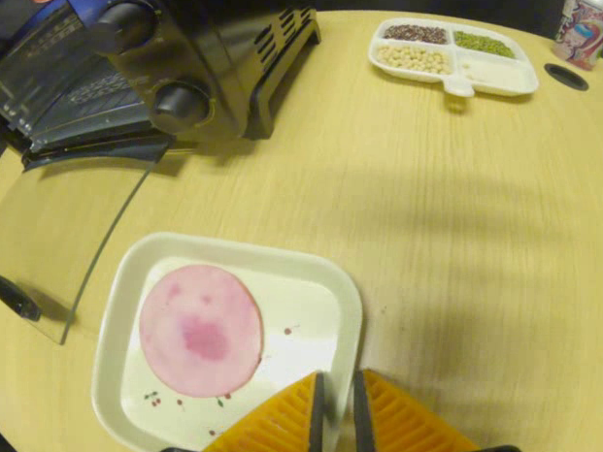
How far into the scene is the point at (579,390), counting from the camera? 9.1 cm
What is the distance between the camera and the oven at pixel (167,55)? 13.4 cm
Depth reading at the point at (502,405)? 10.4 cm
what depth is the point at (90,224) at 22.5 cm
What distance is the plate at pixel (123,298) from the camera at? 17.1 cm
Tell me the distance from the viewpoint to the point at (104,372). 14.7 cm
Can you measure the oven at pixel (167,55) to the point at (502,405)? 27.0 cm
